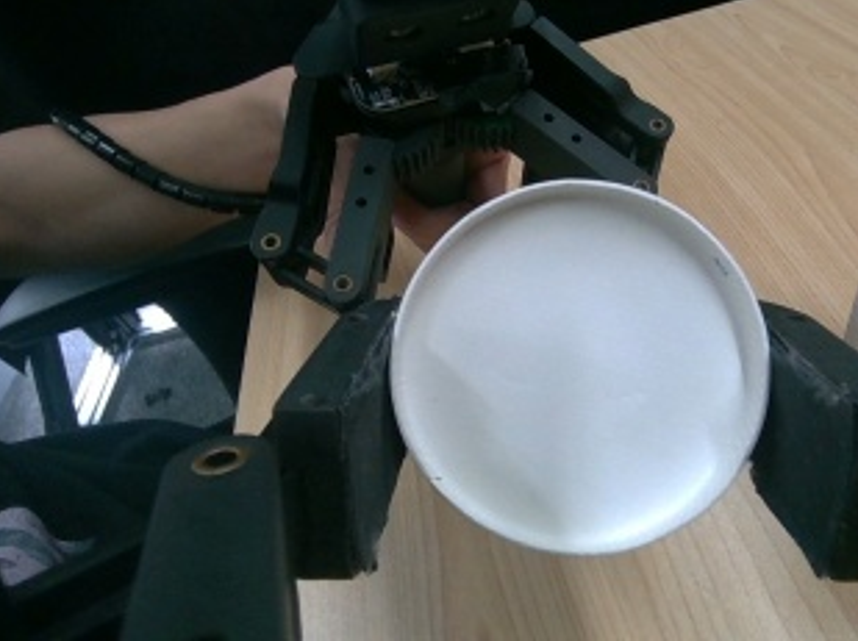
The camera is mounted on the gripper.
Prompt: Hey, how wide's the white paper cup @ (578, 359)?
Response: 5.3 centimetres.

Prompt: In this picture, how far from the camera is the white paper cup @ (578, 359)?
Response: 8.8 centimetres.

